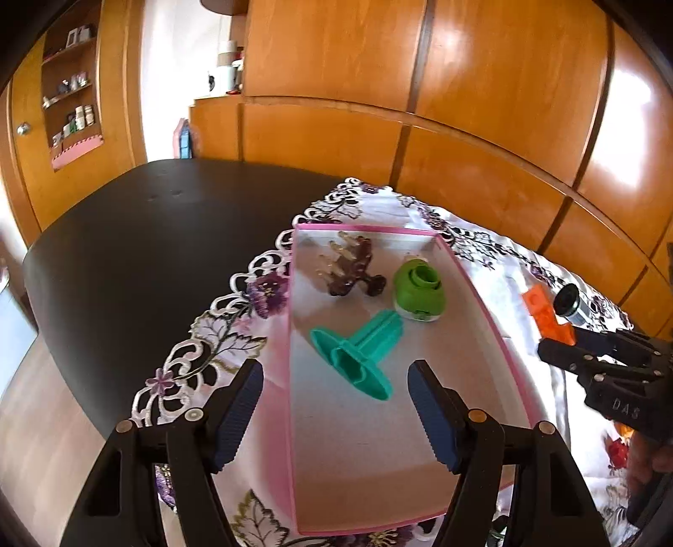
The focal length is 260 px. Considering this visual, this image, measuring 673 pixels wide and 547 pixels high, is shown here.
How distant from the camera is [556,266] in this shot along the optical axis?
412mm

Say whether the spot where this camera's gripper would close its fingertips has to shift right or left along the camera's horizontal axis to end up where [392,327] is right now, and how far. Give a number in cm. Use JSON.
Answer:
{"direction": "right", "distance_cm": 4.7}

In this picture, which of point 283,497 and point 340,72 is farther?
point 340,72

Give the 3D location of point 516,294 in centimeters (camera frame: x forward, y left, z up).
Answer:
(31.1, -26.6, -0.1)

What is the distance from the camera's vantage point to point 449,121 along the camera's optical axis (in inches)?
14.89

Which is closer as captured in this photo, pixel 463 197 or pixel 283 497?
pixel 283 497

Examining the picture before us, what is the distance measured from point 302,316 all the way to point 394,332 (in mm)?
86

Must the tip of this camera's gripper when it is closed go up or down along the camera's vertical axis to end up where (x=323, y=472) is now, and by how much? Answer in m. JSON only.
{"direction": "down", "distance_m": 0.087}

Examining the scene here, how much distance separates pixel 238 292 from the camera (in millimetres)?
258

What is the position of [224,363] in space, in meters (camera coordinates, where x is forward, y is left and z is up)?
(0.200, 0.094, -0.059)

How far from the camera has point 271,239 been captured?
33.0 centimetres

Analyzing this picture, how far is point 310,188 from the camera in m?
0.457

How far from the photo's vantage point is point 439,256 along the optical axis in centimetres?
31.6

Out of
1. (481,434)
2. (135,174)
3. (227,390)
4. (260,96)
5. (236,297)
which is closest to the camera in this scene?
(481,434)

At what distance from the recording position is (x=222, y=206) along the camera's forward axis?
0.390m

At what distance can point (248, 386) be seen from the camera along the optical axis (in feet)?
0.309

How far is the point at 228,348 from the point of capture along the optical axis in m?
0.211

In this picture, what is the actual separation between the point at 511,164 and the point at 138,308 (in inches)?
25.63

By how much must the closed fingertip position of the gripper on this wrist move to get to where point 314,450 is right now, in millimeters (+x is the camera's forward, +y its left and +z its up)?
(27, 14, -75)

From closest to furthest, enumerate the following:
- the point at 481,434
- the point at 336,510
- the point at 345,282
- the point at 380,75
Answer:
the point at 481,434 < the point at 336,510 < the point at 345,282 < the point at 380,75

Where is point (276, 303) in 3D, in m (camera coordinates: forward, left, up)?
(0.252, 0.057, -0.009)

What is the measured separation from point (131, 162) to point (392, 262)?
191.1 centimetres

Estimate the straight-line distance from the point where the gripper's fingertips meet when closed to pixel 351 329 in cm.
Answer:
10.6

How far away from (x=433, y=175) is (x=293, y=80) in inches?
14.33

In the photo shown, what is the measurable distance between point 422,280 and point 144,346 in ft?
0.901

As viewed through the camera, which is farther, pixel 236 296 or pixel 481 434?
pixel 236 296

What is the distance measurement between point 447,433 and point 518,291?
347 mm
